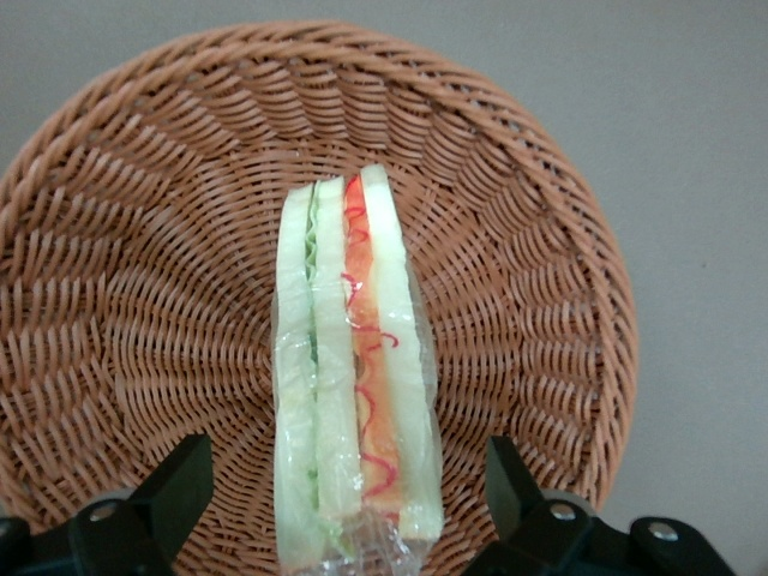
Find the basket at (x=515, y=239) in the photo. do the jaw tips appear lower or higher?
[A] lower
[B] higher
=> A
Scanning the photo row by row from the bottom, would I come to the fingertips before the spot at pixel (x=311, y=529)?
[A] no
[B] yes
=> A
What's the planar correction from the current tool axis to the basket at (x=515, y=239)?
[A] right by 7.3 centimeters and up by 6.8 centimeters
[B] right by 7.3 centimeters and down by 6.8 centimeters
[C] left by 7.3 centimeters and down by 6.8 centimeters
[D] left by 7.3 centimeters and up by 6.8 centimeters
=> A
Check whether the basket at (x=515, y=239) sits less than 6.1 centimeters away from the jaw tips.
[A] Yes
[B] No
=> B
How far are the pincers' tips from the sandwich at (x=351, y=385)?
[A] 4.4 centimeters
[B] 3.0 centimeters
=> B
